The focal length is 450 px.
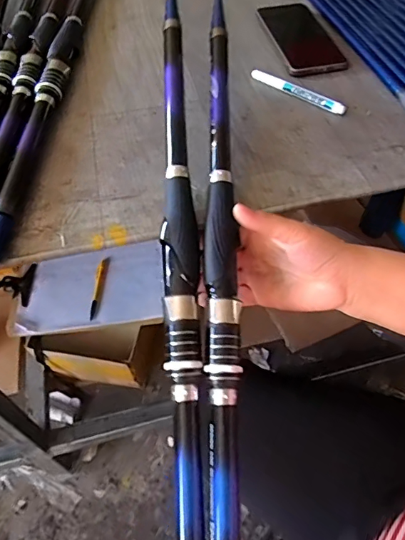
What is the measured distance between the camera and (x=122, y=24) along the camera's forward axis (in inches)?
23.71

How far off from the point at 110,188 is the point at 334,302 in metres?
0.226

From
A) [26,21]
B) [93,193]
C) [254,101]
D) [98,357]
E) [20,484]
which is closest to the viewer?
[93,193]

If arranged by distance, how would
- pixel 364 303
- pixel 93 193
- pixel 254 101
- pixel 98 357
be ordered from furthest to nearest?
pixel 98 357, pixel 254 101, pixel 93 193, pixel 364 303

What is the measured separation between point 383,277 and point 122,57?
418 mm

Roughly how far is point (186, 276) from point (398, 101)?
323 millimetres

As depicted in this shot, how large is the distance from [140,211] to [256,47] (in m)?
0.322

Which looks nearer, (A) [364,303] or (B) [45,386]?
(A) [364,303]

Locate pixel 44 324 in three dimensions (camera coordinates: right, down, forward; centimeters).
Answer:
(-30.9, 10.1, 91.5)

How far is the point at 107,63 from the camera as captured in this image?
54.2 cm

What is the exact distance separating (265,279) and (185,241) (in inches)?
3.24

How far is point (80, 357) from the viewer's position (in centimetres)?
88.8

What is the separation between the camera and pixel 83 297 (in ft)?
3.035

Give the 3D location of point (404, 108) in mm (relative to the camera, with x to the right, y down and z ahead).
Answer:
(222, -177, 466)

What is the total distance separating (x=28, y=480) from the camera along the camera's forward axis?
3.416ft

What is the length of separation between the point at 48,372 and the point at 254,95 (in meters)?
0.707

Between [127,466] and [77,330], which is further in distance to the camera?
[127,466]

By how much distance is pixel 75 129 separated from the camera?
0.470 metres

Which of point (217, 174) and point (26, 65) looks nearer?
point (217, 174)

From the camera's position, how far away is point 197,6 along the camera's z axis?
59.1 cm

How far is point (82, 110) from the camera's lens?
489 millimetres

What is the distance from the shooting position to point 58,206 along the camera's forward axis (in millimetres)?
410

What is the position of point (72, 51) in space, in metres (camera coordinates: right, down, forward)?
(-0.163, -0.273, 0.531)
